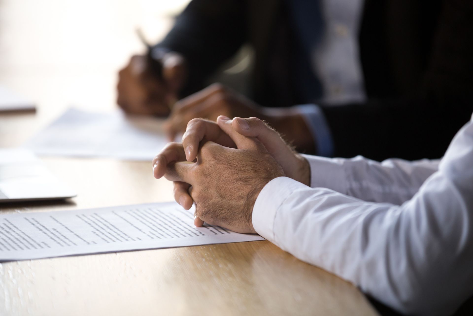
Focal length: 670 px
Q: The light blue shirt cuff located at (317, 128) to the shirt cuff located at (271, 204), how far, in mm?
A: Approximately 402 millimetres.
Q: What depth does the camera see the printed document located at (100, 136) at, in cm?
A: Approximately 107.3 centimetres.
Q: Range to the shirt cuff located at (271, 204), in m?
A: Approximately 0.708 metres.
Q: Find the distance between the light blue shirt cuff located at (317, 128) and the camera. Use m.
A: Approximately 1.087 metres.
